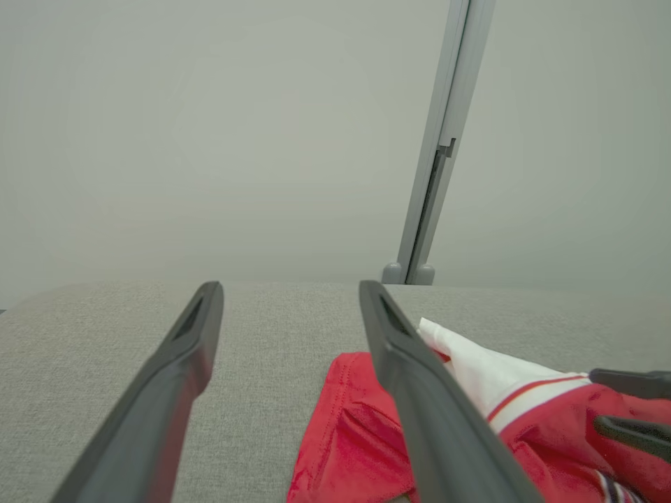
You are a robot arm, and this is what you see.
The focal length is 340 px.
If I'm looking through this camera, how far away is the surface at (445, 62)?
61.5 centimeters
What's the depth of the surface at (202, 448) in this frame?
20.5 centimeters
Depth to the surface at (504, 202), please.
73.6 centimeters
Could you estimate how much farther the surface at (210, 159) is from the camera than the surface at (140, 286)?
24.8 centimeters
How far back from the lens is the surface at (364, 236)?
74.5 centimeters
